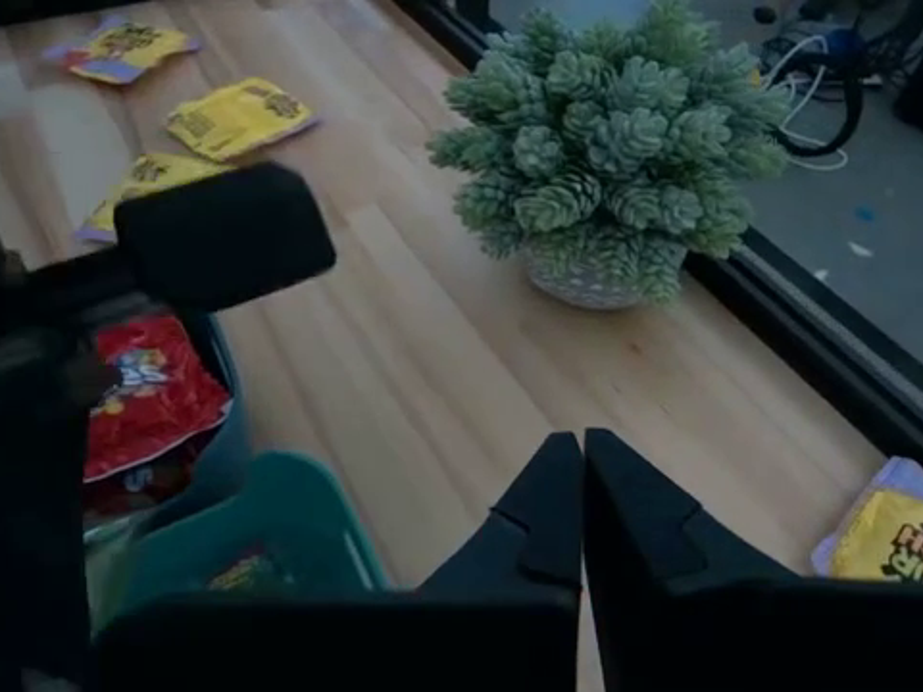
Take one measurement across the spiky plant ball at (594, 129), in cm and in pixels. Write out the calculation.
Actual span ≈ 15.2 cm
Edges: (448, 89), (763, 176)
Apparent span = √((763 - 448)² + (176 - 89)²) = 327 px
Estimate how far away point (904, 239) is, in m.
1.677
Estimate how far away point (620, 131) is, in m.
0.235
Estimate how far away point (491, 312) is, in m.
0.338
